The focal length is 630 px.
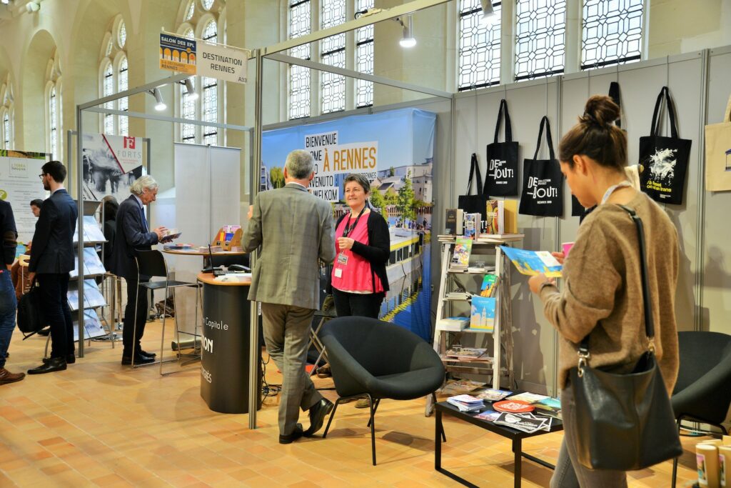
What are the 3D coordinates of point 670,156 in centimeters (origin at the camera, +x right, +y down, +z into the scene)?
(204, -59, 421)

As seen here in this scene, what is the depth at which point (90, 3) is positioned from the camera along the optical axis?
560 inches

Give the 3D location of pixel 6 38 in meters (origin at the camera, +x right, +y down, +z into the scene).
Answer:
(-10.46, -6.00, 18.36)

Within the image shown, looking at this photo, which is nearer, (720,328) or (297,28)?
(720,328)

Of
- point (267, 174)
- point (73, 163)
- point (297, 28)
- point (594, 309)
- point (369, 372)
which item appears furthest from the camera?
point (73, 163)

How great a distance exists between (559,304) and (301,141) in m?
5.44

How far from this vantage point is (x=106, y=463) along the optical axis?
3582 mm

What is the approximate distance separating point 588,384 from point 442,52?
632cm

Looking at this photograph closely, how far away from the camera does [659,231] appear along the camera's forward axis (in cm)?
171

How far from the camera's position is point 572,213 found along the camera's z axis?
4.72 metres

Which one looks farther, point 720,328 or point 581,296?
point 720,328

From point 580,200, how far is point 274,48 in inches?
111

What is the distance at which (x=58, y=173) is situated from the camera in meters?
5.62

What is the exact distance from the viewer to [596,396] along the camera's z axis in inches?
64.3

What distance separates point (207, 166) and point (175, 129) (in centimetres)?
525

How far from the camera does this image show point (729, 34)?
4.77 meters

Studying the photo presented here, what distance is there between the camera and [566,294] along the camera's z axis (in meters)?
1.70

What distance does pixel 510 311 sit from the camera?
16.4 feet

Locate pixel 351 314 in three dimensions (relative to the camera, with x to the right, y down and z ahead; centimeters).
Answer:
(-11, 53, 477)

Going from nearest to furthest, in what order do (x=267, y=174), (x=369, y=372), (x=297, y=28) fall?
(x=369, y=372), (x=267, y=174), (x=297, y=28)

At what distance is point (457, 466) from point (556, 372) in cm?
162

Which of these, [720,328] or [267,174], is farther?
[267,174]

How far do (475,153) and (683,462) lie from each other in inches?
112
